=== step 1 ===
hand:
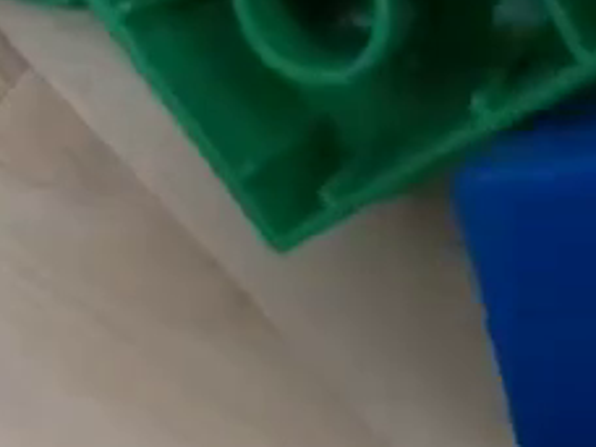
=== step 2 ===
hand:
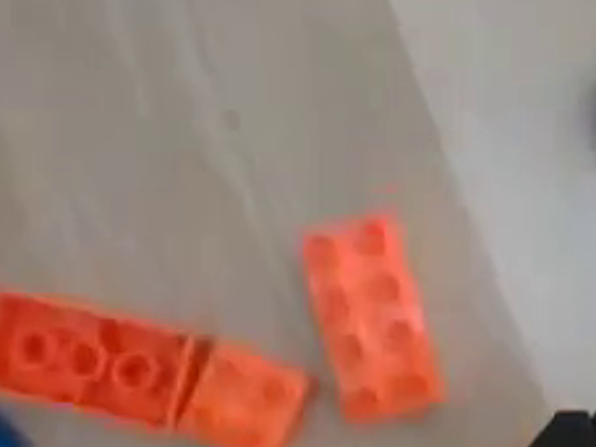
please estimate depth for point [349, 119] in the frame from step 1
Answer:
Close to 82 mm.
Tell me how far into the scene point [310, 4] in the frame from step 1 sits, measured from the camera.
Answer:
About 76 mm from the camera.
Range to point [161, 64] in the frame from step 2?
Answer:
It's about 314 mm away.
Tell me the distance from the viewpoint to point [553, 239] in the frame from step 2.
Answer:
The depth is 278 mm.
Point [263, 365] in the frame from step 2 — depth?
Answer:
Looks like 273 mm.
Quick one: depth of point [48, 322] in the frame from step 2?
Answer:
Depth: 286 mm.
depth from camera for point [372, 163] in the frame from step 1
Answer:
Maybe 79 mm.
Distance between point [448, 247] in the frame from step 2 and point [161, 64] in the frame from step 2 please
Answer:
About 116 mm, straight-line.
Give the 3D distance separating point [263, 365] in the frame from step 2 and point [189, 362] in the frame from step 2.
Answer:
Around 22 mm, point to point.
